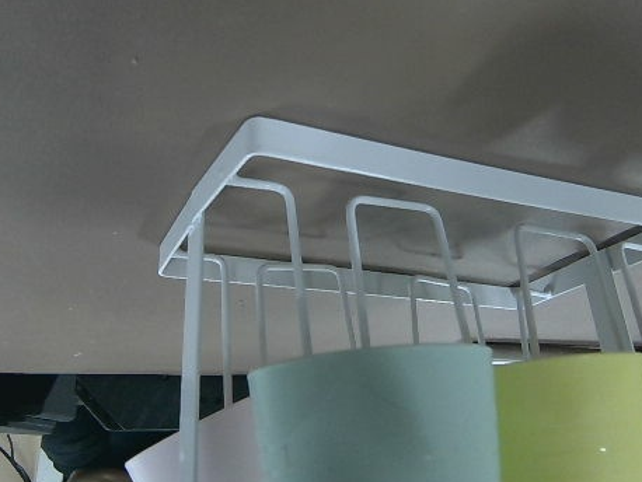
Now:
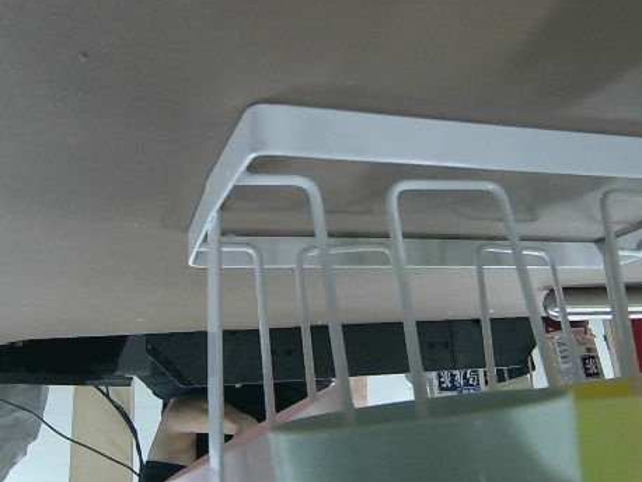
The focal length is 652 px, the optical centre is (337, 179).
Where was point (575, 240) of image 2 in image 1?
[493, 283]
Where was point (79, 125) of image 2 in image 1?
[105, 123]
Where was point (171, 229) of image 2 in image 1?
[146, 240]
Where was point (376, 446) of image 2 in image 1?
[343, 367]
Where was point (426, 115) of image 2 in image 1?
[384, 141]
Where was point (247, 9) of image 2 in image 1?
[268, 34]
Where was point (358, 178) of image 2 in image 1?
[319, 198]
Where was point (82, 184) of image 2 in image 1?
[84, 183]
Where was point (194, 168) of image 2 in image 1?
[185, 175]
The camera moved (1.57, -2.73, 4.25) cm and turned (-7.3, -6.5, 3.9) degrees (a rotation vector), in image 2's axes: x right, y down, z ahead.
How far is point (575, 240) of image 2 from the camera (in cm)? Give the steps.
Match in image 1: (493, 283)
Lens distortion: small
With the camera's turn undone = (493, 283) rotated by (7.3, 6.5, -3.9) degrees = (576, 188)
Shift in y = 188 - 240 = -52 px
Pixels from centre = 188 - 179 = 9 px
Depth = (focal length × move down - pixels from centre × move ahead) / shift = (652 × (-2.73) - 9 × 4.25) / (-52) = (-1779.96 - 38.25) / (-52) = -1818.21 / (-52) = 35.0 cm
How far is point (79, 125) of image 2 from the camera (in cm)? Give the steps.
Match in image 1: (105, 123)
Lens distortion: small
With the camera's turn undone = (105, 123) rotated by (7.3, 6.5, -3.9) degrees = (176, 55)
Shift in x = 176 - 79 = 97 px
Pixels from centre = 176 - 337 = -161 px
Depth = (focal length × move right - pixels from centre × move ahead) / shift = (652 × 1.57 - (-161) × 4.25) / 97 = (1023.64 - (-684.25)) / 97 = 1707.89 / 97 = 17.6 cm
